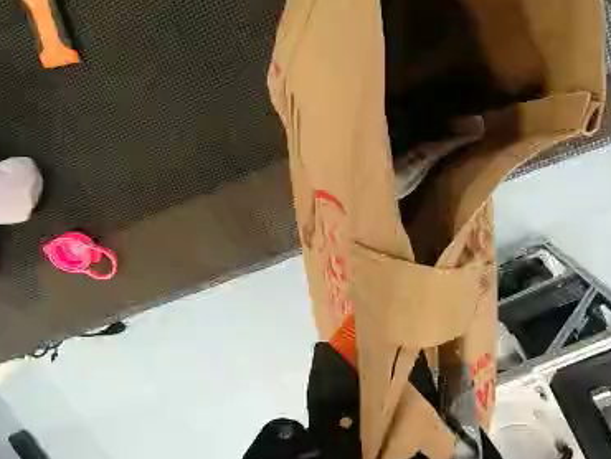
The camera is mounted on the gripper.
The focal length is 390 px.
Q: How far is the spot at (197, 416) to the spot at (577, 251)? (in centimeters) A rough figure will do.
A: Looks like 140 cm.
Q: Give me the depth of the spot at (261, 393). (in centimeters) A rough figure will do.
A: About 139 cm.
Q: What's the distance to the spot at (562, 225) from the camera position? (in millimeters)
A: It's 1012 mm away.
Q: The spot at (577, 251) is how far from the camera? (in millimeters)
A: Looks like 1019 mm.
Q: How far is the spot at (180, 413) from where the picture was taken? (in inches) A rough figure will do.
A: Roughly 59 in from the viewpoint.
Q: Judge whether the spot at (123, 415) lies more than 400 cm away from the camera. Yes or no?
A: no
